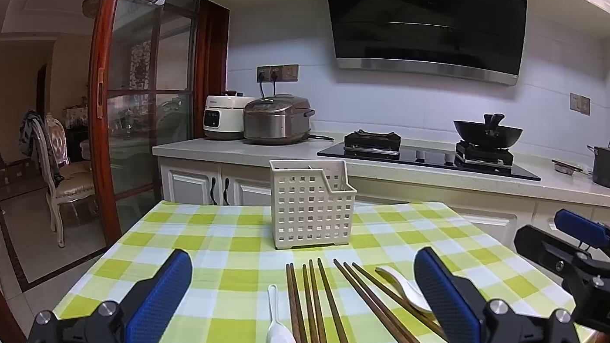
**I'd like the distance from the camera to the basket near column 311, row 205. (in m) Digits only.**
0.459

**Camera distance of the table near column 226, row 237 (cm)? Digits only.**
50.5

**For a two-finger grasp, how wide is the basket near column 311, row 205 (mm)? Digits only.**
146

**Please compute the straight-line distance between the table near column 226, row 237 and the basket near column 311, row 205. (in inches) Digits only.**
7.3

